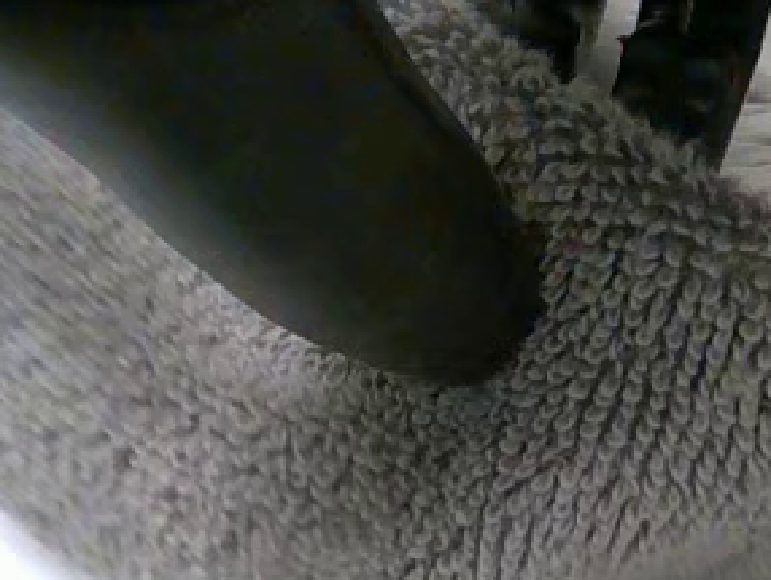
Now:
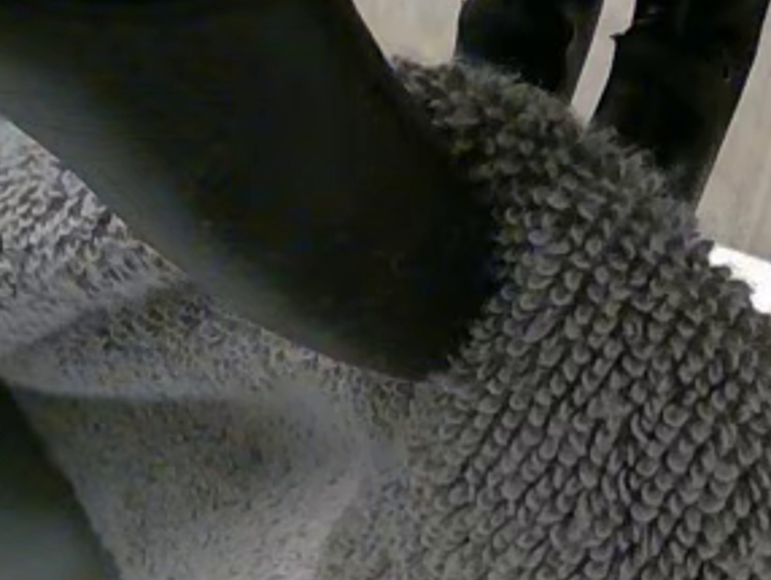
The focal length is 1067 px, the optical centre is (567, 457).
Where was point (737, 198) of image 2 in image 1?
out of view
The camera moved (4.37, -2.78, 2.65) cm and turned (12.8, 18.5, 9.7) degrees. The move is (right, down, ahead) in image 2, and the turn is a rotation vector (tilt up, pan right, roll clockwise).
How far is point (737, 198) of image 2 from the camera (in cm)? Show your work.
Match in image 1: out of view, so can't triangulate
Estimated depth ≈ 71.7 cm
